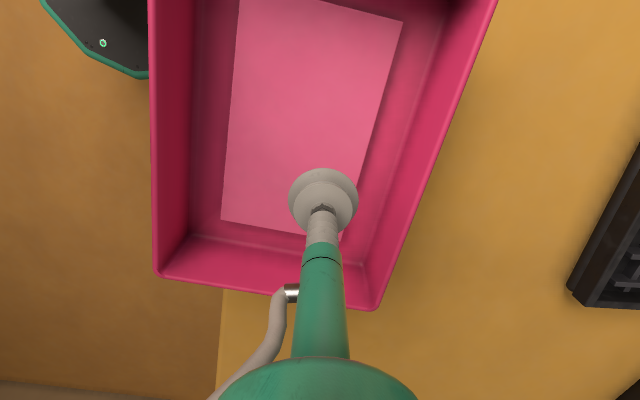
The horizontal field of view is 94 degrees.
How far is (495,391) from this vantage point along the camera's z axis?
65.1 cm

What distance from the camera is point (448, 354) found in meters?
0.602

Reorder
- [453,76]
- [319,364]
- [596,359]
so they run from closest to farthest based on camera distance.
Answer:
[319,364] → [453,76] → [596,359]

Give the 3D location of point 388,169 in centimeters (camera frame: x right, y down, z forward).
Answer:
(8.4, -3.7, 36.9)

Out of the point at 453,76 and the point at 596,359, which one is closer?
the point at 453,76

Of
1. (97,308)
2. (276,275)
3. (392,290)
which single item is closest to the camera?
(276,275)

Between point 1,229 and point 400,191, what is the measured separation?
6.122ft

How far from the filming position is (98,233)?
1.384 metres

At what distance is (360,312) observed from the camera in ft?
1.820

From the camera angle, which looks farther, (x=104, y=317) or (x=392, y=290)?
(x=104, y=317)

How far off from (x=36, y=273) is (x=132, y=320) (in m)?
0.500

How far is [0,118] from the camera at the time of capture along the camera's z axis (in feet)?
3.830

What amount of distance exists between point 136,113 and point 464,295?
1257 mm

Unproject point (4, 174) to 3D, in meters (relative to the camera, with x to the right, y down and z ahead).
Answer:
(-1.326, -0.107, 1.263)

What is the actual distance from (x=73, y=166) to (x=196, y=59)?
129.3 cm

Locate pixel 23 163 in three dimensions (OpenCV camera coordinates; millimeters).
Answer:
(-1226, -151, 1243)

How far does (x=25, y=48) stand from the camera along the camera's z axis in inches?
42.00

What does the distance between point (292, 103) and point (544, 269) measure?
50.8 cm

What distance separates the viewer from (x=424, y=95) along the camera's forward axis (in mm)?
322

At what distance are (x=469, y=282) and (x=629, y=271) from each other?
0.239 meters

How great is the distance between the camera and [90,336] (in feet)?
5.436

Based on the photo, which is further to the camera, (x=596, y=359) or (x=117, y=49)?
(x=117, y=49)

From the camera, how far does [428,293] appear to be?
0.537 metres
